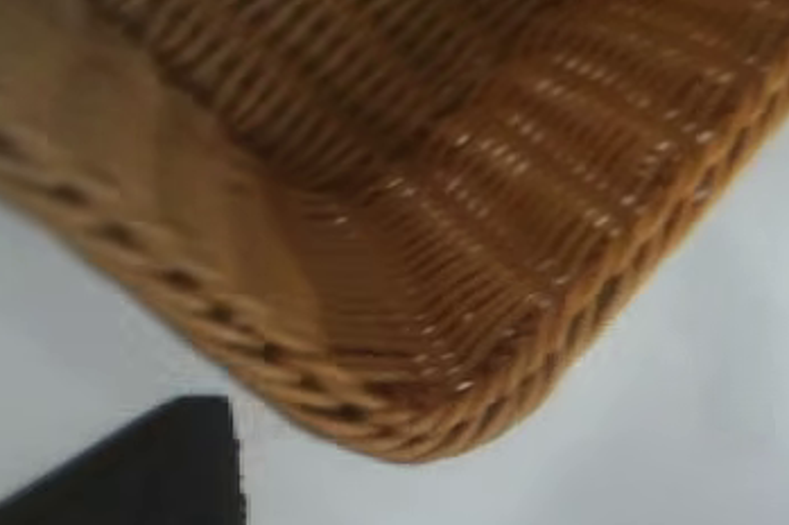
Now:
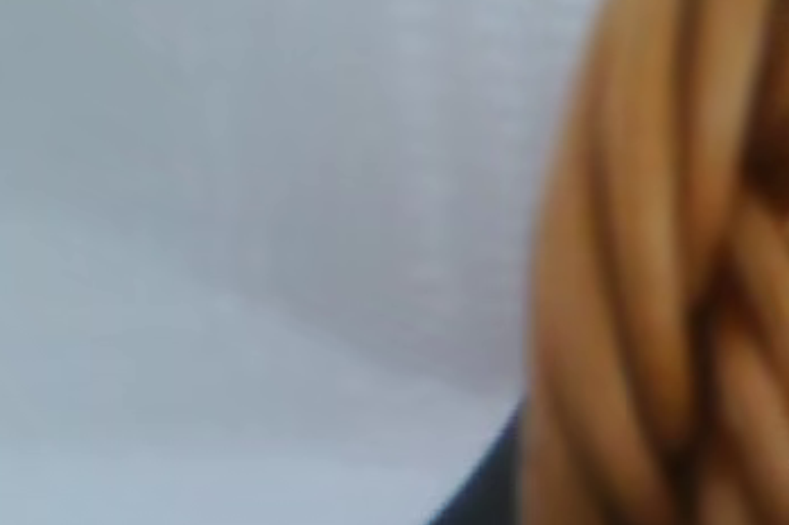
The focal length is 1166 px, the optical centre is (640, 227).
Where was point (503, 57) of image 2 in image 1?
out of view
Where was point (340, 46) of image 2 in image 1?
out of view
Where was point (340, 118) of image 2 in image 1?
out of view
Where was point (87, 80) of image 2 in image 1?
out of view
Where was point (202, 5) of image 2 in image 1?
out of view
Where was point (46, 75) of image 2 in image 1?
out of view
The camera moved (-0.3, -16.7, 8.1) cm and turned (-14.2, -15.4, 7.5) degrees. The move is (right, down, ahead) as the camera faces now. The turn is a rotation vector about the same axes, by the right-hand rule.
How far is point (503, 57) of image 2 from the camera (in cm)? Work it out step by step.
Match in image 1: out of view, so can't triangulate
Estimated depth ≈ 18.3 cm
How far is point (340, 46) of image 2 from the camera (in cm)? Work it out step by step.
Match in image 1: out of view, so can't triangulate
Estimated depth ≈ 17.6 cm
